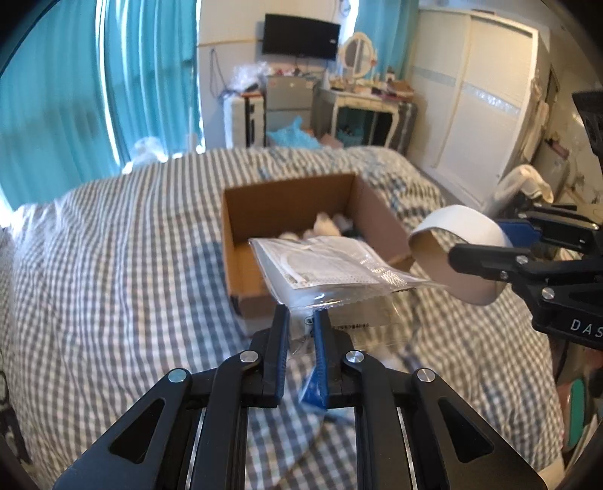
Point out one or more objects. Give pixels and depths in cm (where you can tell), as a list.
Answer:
- blue tissue pack [311, 388]: 22.4 cm
- dresser [363, 101]: 170.5 cm
- cardboard box [241, 241]: 38.1 cm
- wardrobe [475, 98]
- grey-white checked cover [113, 264]: 30.7 cm

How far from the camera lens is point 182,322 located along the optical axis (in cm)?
27.2

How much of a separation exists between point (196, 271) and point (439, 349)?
0.378 meters

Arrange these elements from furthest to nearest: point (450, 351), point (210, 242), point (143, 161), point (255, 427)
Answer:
point (143, 161) → point (210, 242) → point (450, 351) → point (255, 427)

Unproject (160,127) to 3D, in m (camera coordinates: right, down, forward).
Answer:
(-1.272, -1.167, 1.637)

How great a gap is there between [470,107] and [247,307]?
248.7cm

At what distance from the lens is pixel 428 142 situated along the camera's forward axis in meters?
2.010

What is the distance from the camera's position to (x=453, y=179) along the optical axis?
75.82 inches

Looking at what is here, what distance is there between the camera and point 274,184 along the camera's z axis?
0.328 metres

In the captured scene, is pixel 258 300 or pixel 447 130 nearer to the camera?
pixel 258 300

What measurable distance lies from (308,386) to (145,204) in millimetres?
443

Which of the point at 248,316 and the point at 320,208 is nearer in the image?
the point at 248,316

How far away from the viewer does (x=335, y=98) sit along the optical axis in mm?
1655

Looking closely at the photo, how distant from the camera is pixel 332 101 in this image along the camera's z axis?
1699 millimetres

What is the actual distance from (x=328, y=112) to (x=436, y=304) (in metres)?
2.009

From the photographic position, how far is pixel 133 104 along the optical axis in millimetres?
1349

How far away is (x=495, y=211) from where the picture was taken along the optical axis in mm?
1101

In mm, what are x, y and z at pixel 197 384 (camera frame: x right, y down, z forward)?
(-34, 44, 64)
